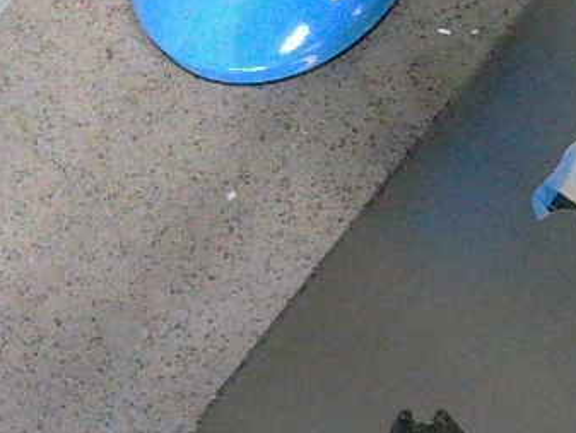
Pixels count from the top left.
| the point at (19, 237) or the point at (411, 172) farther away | the point at (19, 237) |
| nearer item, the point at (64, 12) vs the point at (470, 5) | the point at (470, 5) |
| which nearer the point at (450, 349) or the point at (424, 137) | the point at (450, 349) |
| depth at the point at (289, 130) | 11.4 in |
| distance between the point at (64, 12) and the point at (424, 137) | 7.9 in |
